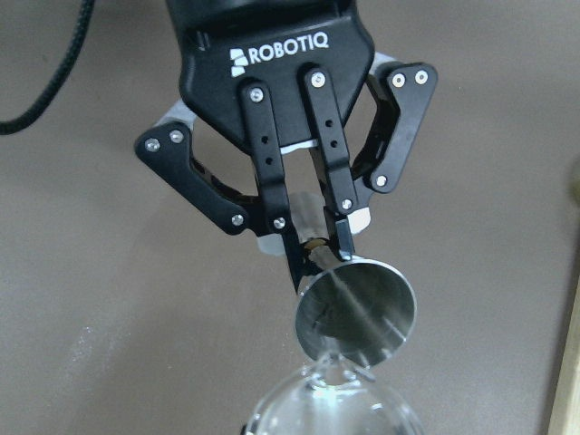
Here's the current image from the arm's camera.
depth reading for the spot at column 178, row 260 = 34.4 centimeters.
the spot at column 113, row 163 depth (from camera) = 34.3 centimeters.
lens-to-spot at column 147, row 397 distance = 33.6 centimeters.
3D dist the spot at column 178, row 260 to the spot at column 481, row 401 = 28.5 centimeters.
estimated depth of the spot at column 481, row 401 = 36.0 centimeters.
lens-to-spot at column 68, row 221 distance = 33.8 centimeters.
